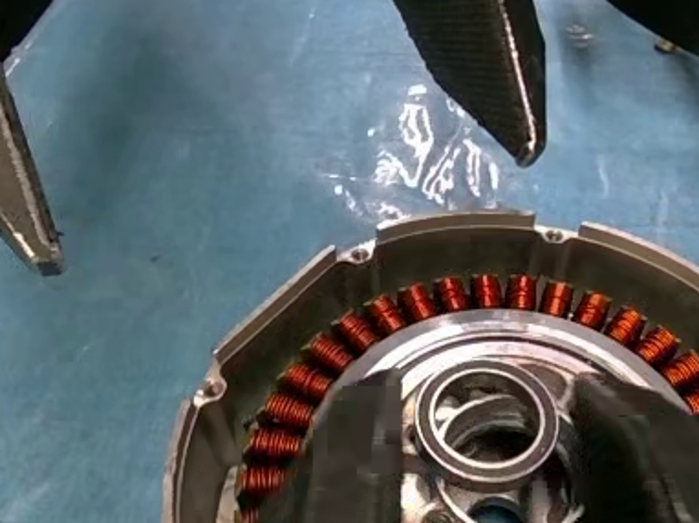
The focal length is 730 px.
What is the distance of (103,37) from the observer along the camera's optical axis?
0.826ft

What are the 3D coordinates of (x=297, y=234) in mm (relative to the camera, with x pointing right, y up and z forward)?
(-13, 6, 183)

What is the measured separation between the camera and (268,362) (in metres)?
0.112

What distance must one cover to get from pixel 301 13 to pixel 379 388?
0.201 metres

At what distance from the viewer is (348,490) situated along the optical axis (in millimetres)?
67

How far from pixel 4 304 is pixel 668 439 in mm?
148

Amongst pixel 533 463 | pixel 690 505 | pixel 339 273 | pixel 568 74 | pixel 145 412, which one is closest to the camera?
pixel 690 505

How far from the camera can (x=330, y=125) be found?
215 millimetres

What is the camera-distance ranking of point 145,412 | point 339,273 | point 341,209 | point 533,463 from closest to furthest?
point 533,463 → point 339,273 → point 145,412 → point 341,209

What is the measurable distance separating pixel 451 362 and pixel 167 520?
1.77 inches

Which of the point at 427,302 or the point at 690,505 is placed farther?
the point at 427,302

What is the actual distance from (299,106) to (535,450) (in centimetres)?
15.4

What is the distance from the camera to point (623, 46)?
0.242 metres

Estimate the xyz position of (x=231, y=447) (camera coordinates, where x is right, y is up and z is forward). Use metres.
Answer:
(-0.017, -0.027, 0.106)

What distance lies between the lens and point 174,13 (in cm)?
26.3

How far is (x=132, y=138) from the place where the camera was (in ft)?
0.703

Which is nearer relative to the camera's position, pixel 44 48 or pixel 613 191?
pixel 613 191

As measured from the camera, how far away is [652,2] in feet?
0.686

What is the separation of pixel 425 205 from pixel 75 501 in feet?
0.349

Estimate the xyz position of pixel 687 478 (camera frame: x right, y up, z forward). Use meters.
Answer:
(0.033, -0.021, 0.066)

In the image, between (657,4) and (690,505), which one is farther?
(657,4)

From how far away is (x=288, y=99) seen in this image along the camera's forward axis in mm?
225

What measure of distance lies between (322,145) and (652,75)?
11.0 centimetres
